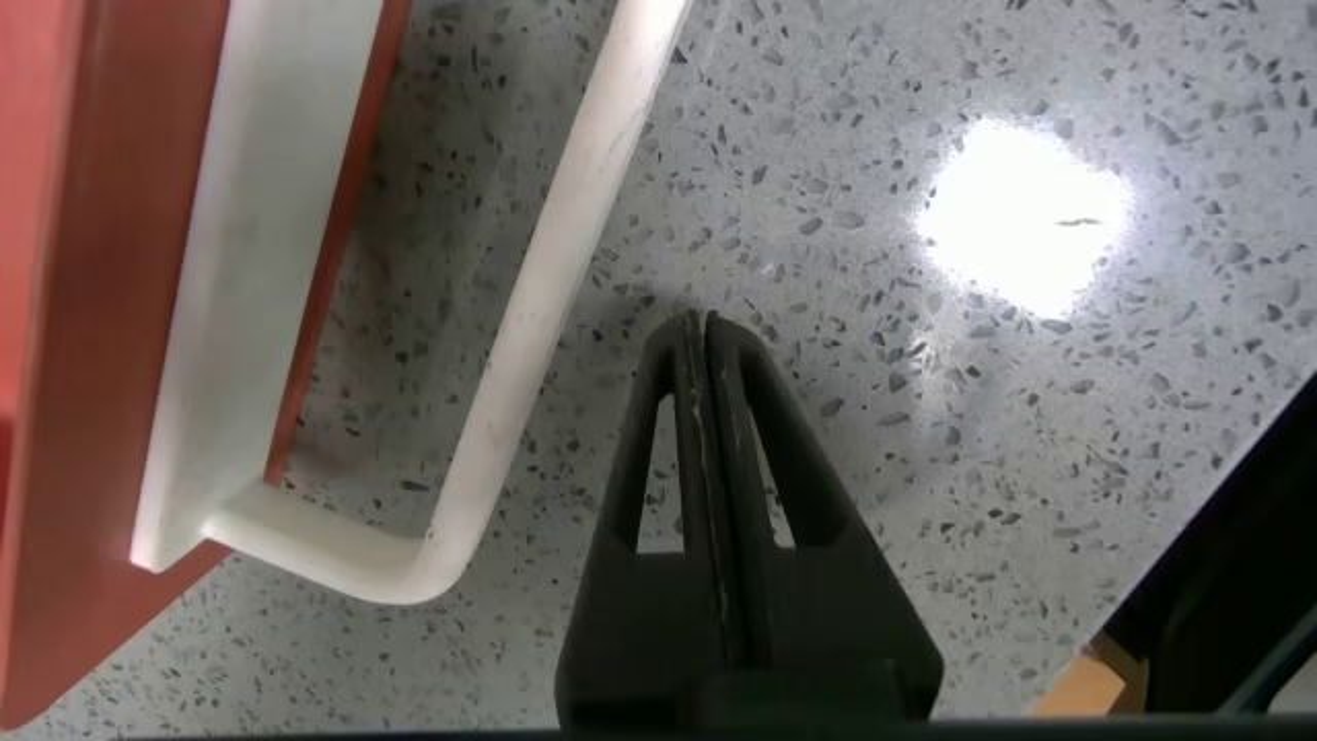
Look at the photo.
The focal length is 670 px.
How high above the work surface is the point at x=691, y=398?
Approximately 0.046 metres

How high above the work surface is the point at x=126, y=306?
Approximately 0.060 metres

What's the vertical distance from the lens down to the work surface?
Approximately 0.137 metres

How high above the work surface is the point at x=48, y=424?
Approximately 0.069 metres

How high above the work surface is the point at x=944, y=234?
Approximately 0.000 metres

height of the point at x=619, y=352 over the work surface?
Approximately 0.000 metres

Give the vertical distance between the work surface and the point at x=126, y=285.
Approximately 0.060 metres

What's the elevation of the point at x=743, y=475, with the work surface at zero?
Approximately 0.061 metres

